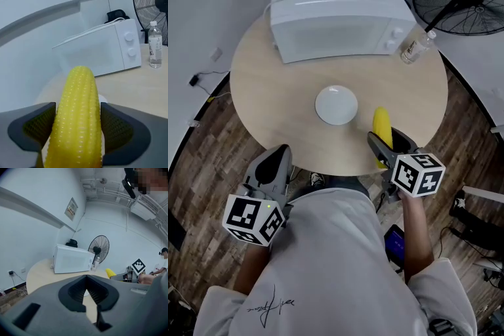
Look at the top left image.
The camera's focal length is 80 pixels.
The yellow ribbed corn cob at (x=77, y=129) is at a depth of 72 millimeters.
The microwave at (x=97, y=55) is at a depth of 407 millimeters.
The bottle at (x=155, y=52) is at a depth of 313 millimeters.
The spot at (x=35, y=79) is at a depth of 1175 millimeters.
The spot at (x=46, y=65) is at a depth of 1161 millimeters.
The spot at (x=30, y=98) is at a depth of 1255 millimeters.
